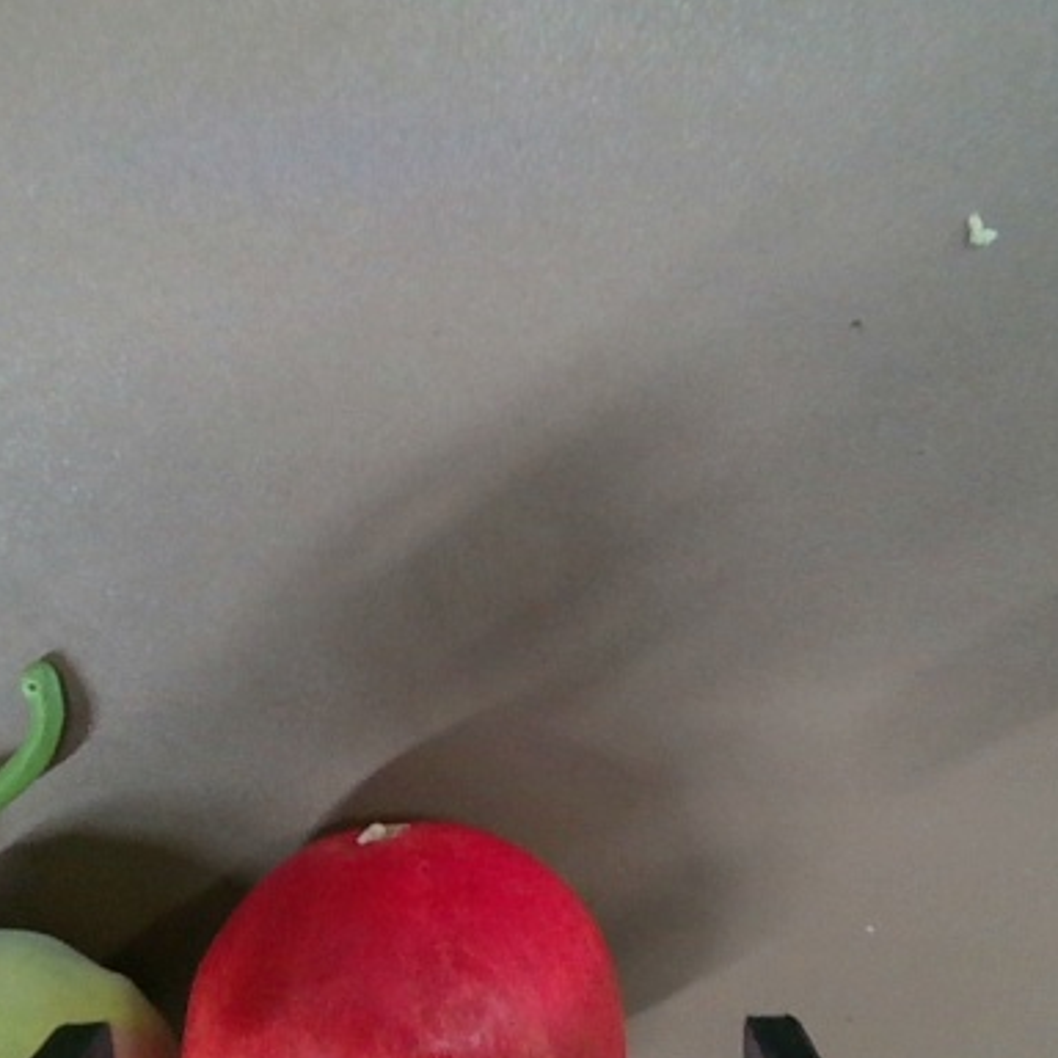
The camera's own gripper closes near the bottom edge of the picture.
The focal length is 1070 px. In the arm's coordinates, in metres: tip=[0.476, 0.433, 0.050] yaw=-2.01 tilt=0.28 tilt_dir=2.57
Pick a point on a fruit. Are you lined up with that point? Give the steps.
Fruit: at (406, 1020)
Spot straight below the gripper: (432, 1040)
Error right in the picture ≈ -0.003 m
Error up in the picture ≈ 0.009 m
Picture right, in the arm's axes = (cos(yaw), sin(yaw)) = (cos(-2.01), sin(-2.01)) = (-0.425, -0.905)
Picture up, in the arm's axes = (-sin(yaw), cos(yaw)) = (0.905, -0.425)
Move = error right · picture right + error up · picture up = -0.003 · (-0.425, -0.905) + 0.009 · (0.905, -0.425) = (0.009, -0.001) m
Target = tip + move = (0.476, 0.433) + (0.009, -0.001) = (0.485, 0.432) m
Length of the move = √(0.009² + (-0.001)²) = 0.009 m
Lined up (within 0.02 m)? 0.009 < 0.02, so yes
